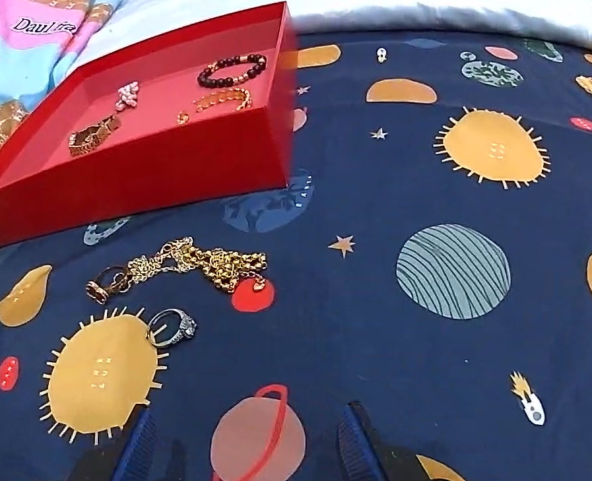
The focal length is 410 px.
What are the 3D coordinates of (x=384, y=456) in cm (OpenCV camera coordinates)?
(2.1, 4.8, 8.2)

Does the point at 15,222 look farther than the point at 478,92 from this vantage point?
No

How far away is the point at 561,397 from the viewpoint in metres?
0.117

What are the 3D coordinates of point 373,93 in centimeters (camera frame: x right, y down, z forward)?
(5.7, -10.6, 27.7)

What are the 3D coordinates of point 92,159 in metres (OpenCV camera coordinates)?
(-0.107, -0.048, 0.199)

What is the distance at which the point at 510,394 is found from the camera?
0.123 metres

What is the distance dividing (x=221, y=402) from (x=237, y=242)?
0.081 m

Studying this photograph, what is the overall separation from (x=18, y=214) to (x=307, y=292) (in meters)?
0.201

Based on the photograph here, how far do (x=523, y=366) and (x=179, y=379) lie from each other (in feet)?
0.441

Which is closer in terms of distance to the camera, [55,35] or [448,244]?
[448,244]

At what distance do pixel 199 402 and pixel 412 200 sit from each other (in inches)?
5.31

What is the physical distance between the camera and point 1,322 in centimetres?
19.6

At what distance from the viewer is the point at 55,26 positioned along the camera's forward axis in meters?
0.489

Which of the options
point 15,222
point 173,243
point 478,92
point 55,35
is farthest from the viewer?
point 55,35

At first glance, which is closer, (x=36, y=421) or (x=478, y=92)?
(x=36, y=421)

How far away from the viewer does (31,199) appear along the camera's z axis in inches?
8.61

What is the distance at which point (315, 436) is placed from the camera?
12.8cm

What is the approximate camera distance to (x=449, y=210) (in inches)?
7.35

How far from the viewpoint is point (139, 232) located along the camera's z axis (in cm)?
22.1

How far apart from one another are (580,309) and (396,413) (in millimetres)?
91

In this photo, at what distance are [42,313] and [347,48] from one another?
1.066ft

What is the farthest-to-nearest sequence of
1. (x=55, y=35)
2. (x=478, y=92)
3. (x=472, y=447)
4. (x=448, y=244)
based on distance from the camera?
1. (x=55, y=35)
2. (x=478, y=92)
3. (x=448, y=244)
4. (x=472, y=447)

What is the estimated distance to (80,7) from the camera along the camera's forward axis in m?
0.531
